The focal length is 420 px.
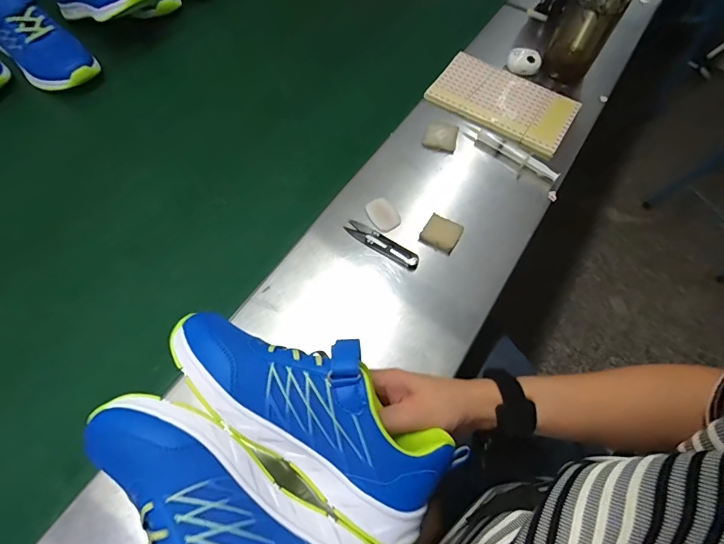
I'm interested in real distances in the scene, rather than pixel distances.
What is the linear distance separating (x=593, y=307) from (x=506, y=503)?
1111 millimetres

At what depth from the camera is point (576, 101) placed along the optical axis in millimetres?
662

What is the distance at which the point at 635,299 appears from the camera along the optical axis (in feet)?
4.39

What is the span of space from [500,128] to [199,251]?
467 millimetres

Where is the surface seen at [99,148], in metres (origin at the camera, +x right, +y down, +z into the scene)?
(-0.383, -0.180, 0.619)

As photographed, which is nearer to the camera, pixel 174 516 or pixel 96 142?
pixel 174 516

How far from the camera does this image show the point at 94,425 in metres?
0.30

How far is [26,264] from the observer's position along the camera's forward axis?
0.53m

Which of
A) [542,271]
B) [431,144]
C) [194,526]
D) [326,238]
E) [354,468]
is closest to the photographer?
[194,526]

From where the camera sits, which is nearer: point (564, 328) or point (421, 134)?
point (421, 134)

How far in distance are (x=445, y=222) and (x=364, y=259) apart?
0.12 m

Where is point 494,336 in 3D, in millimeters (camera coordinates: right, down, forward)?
(195, 94, 625)

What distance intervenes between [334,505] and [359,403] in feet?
0.23

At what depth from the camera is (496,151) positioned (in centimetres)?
61.0

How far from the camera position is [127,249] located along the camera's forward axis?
56.8 centimetres

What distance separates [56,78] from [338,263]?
53.1 centimetres

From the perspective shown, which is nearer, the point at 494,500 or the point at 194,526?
the point at 194,526

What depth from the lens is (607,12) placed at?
1.938 feet

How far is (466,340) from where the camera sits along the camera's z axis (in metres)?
0.48

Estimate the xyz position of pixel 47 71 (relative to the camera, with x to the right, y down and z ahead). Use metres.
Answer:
(-0.470, -0.299, 0.635)

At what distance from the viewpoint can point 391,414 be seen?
1.150 feet

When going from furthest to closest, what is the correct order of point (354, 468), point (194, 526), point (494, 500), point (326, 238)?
point (326, 238) → point (494, 500) → point (354, 468) → point (194, 526)

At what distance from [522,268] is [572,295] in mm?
192
